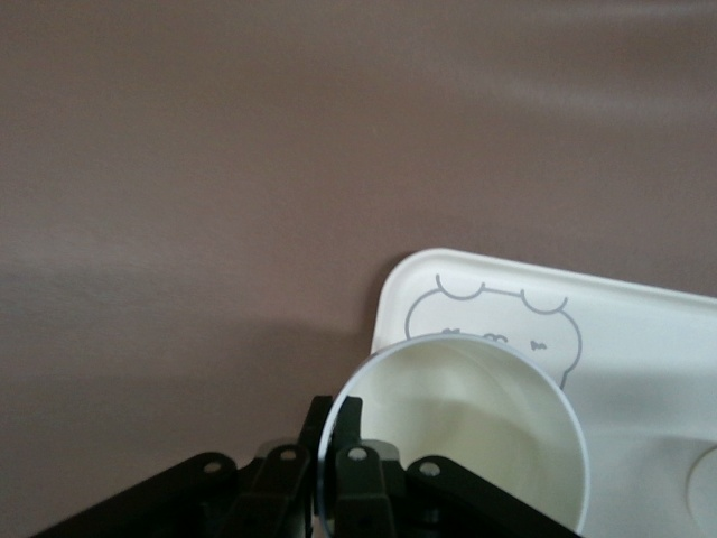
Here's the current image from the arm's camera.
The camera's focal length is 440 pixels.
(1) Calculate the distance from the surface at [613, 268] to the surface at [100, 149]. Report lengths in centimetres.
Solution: about 29.9 cm
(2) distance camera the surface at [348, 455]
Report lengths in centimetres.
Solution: about 11.9 cm
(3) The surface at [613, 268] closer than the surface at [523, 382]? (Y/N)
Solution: N
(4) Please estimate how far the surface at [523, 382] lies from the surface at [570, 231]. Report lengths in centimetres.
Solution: about 13.5 cm
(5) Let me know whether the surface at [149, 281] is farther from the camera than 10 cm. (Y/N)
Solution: Y
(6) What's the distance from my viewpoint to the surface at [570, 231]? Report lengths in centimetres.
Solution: about 25.4 cm
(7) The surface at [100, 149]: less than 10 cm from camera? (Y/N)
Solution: N
